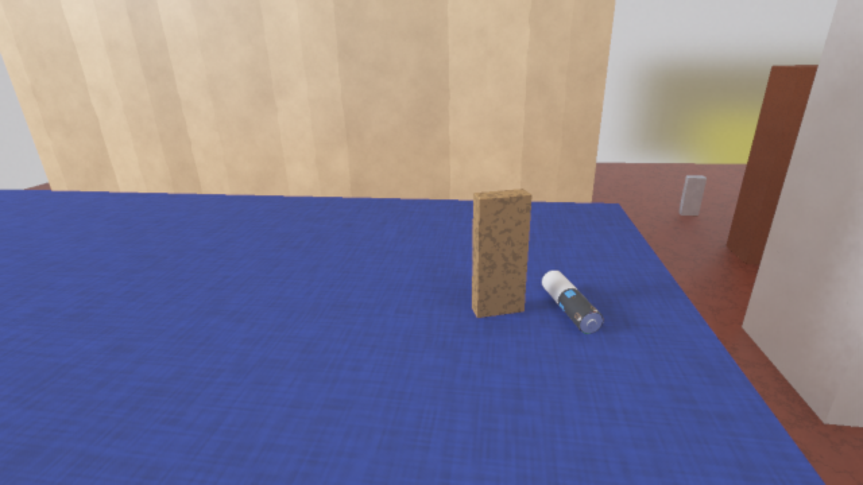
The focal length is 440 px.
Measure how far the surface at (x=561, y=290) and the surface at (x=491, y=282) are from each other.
5.7cm
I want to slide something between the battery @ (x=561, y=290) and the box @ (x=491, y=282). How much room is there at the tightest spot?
2.5cm
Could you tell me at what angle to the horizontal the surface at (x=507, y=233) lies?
90°
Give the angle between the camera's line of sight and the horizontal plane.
23°
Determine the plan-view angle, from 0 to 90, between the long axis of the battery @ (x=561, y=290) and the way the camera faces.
9°
